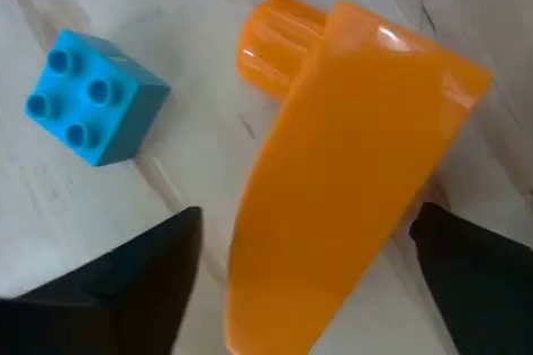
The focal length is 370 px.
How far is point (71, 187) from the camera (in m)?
0.142
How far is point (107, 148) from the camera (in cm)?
11.6
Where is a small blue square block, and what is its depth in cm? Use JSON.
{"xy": [95, 102], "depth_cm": 10.9}
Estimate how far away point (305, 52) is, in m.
0.090
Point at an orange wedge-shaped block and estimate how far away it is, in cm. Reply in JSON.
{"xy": [379, 91], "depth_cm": 8.1}
